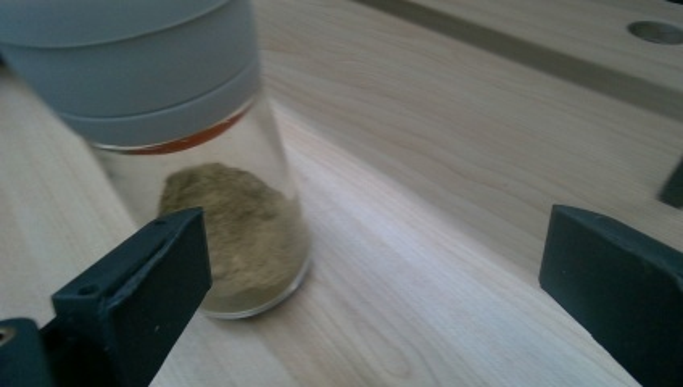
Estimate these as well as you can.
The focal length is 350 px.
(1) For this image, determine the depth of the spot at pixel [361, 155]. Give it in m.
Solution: 0.244 metres or so.
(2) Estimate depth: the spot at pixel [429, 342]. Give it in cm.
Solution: The camera is 16.0 centimetres from the spot at pixel [429, 342].
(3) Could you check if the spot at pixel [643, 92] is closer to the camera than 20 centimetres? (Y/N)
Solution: N
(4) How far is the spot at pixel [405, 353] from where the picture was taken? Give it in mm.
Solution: Looks like 157 millimetres.
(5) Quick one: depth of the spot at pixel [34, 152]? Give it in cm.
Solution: About 25.5 centimetres.
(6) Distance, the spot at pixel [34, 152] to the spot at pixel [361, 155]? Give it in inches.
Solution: Looks like 9.4 inches.
